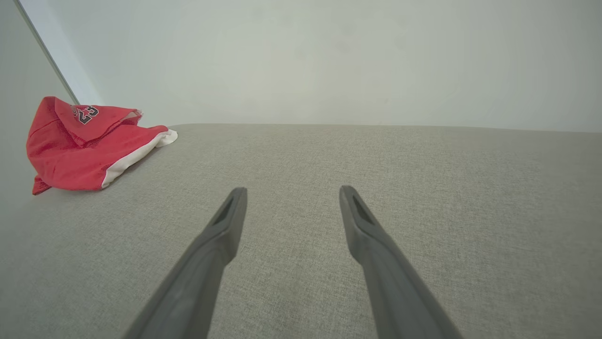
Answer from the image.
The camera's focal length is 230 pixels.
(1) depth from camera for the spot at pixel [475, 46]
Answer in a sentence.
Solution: The camera is separated from the spot at pixel [475, 46] by 408 millimeters.
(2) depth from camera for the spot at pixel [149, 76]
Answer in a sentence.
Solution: The camera is separated from the spot at pixel [149, 76] by 766 millimeters.
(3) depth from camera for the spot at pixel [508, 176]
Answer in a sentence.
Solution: The camera is separated from the spot at pixel [508, 176] by 227 millimeters.
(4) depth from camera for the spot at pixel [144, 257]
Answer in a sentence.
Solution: The camera is separated from the spot at pixel [144, 257] by 222 millimeters.
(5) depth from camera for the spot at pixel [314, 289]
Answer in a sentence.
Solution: The camera is separated from the spot at pixel [314, 289] by 168 millimeters.
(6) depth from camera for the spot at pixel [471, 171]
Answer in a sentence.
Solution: The camera is separated from the spot at pixel [471, 171] by 241 millimeters.
